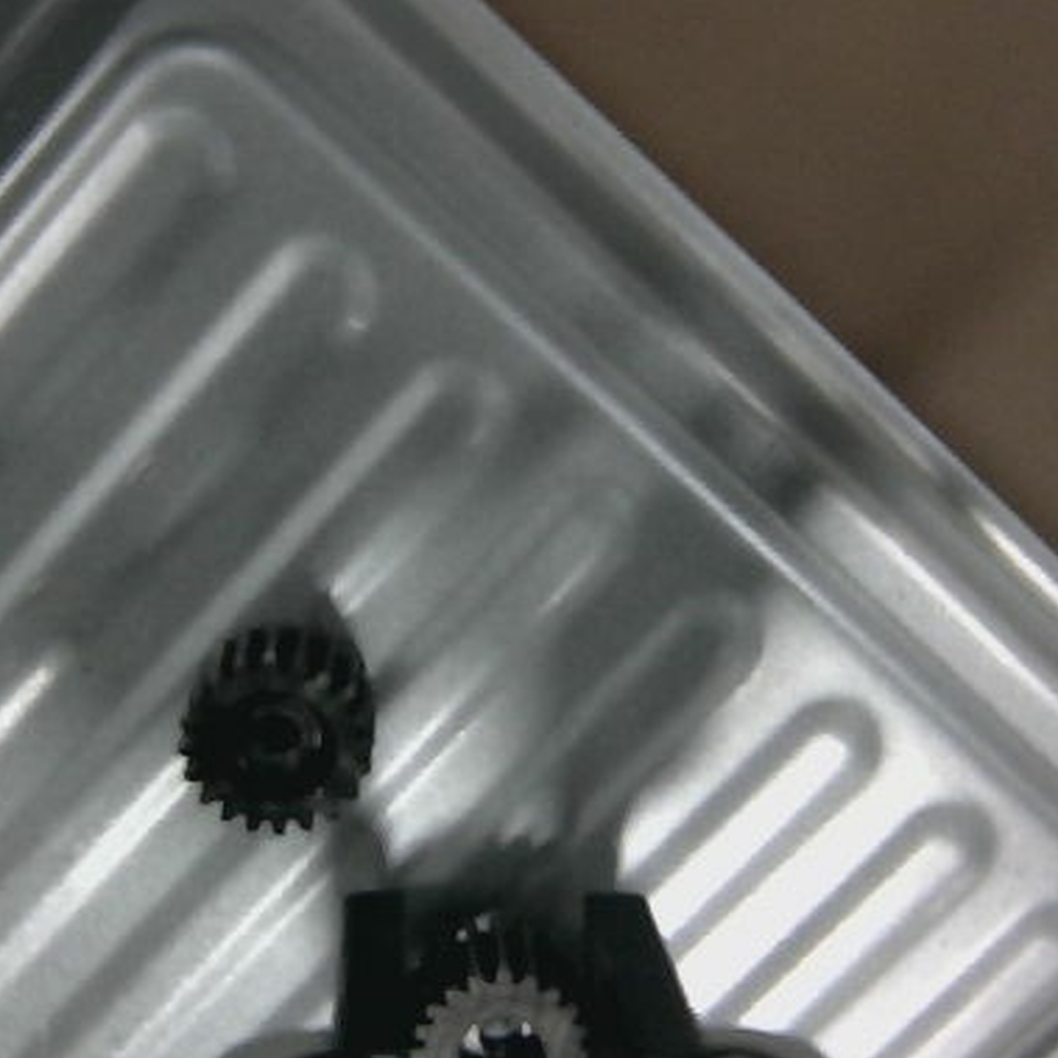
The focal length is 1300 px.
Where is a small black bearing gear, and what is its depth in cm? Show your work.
Pixel: (277, 727)
Edge pixels: (277, 626), (277, 830)
Size in pixels = 830 - 626 = 204 px
Actual size ≈ 2.2 cm
Depth = focal length · actual size / size in pixels = 1300 · 2.2 / 204 = 14.0 cm
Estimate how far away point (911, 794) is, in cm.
15.5
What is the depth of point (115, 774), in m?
0.152
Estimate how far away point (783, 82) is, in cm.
14.0
